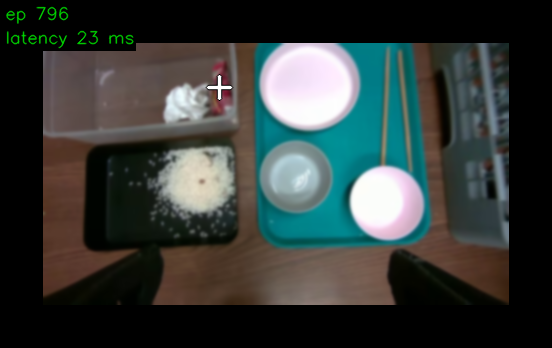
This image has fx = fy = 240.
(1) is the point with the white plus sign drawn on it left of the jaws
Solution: yep
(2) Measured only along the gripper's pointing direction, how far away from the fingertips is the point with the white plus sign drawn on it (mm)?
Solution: 393 mm
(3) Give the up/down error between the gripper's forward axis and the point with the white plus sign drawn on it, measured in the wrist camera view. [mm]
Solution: 26 mm up
